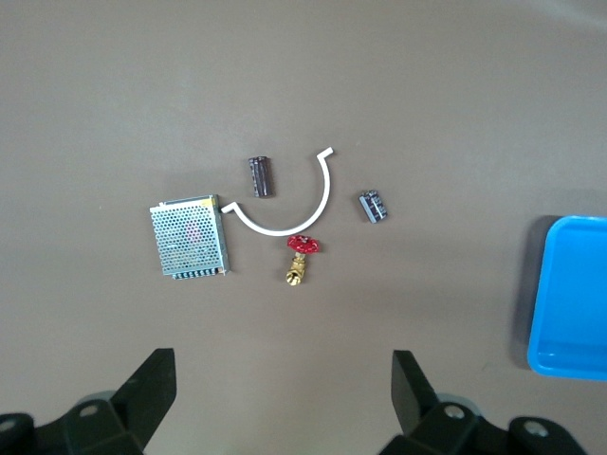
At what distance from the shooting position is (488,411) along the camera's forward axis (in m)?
0.639

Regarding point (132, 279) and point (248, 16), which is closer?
point (248, 16)

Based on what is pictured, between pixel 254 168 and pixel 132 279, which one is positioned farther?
pixel 132 279

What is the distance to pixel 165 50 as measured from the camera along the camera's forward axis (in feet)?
1.873

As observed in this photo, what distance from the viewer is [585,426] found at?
0.639m

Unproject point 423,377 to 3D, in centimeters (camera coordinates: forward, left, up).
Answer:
(12.5, -4.0, -5.0)

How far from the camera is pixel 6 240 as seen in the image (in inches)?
24.40

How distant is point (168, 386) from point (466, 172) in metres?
0.559

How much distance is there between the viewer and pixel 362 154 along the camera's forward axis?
0.585 meters

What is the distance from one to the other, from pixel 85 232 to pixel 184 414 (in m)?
0.363

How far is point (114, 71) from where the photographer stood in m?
0.577

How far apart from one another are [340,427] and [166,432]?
0.316m

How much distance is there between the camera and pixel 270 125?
58.3 centimetres

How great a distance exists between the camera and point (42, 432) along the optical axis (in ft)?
0.338

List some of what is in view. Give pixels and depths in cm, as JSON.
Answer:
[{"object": "smaller dark capacitor", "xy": [374, 206], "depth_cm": 56.8}, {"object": "dark cylindrical capacitor", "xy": [260, 178], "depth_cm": 57.0}]

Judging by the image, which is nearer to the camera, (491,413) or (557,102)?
(557,102)

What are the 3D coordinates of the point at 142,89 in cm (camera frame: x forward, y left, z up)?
(58.0, 26.0, 22.6)

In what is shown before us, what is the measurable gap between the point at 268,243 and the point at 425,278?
0.873 ft
